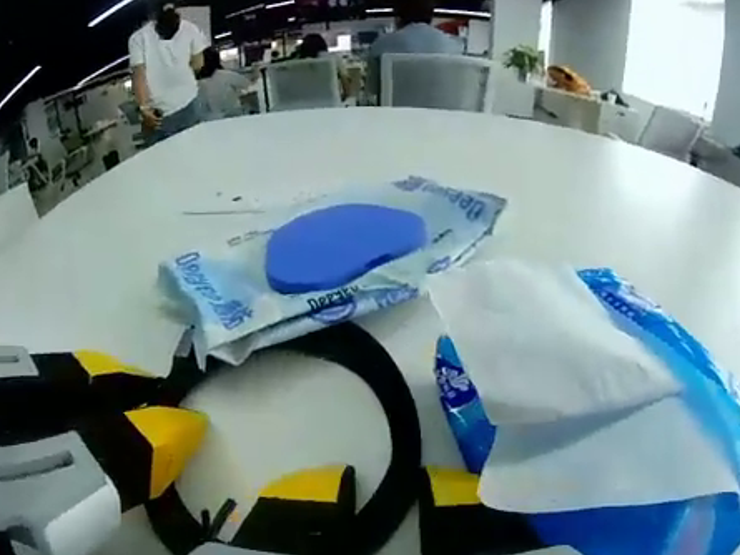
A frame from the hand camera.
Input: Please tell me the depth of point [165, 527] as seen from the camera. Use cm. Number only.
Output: 9.4
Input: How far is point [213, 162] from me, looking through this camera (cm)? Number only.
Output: 50.4
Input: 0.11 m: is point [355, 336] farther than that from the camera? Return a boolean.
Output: true
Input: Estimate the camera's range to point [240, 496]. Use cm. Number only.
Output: 11.2
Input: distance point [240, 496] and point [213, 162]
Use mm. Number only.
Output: 517
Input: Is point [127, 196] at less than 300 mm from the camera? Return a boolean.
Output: false
